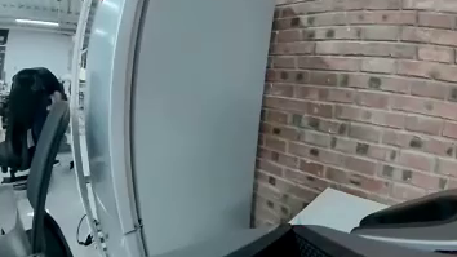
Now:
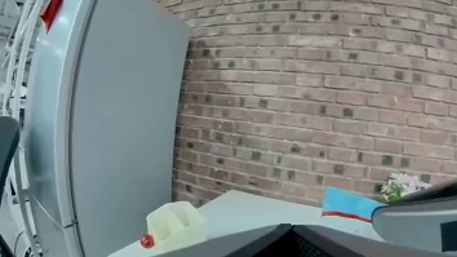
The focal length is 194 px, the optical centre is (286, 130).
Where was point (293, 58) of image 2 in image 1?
[413, 25]
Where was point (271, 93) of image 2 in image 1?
[386, 69]
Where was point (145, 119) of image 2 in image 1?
[228, 99]
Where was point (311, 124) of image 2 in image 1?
[439, 112]
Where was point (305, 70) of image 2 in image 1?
[430, 40]
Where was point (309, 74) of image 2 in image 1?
[435, 45]
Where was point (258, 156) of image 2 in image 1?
[366, 150]
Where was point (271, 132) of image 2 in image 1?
[385, 119]
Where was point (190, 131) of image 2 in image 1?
[277, 114]
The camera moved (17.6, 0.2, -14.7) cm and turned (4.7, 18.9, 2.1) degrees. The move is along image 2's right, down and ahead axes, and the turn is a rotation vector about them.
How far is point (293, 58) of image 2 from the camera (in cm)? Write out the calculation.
In image 1: (413, 25)
Lens distortion: too large to triangulate
Depth by eye ≈ 79.8 cm
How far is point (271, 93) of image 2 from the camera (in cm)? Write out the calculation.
In image 1: (386, 69)
Lens distortion: too large to triangulate
Depth by eye ≈ 81.9 cm
